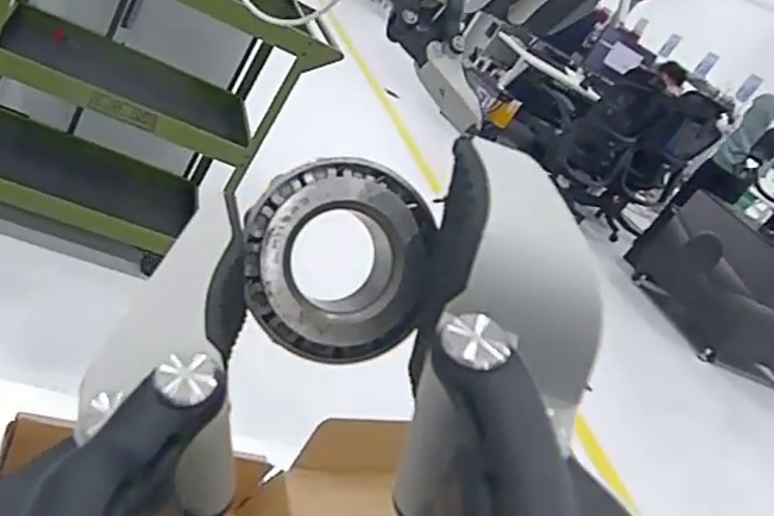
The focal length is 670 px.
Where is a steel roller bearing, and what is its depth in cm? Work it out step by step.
Pixel: (363, 325)
Opposite edges: (340, 160), (340, 362)
Apparent size = 362 - 160 = 202 px
Actual size ≈ 3.8 cm
Depth = focal length × actual size / apparent size = 670 × 3.8 / 202 = 12.6 cm
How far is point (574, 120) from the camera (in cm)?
387.2
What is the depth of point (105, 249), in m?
1.749
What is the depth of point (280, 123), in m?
2.935
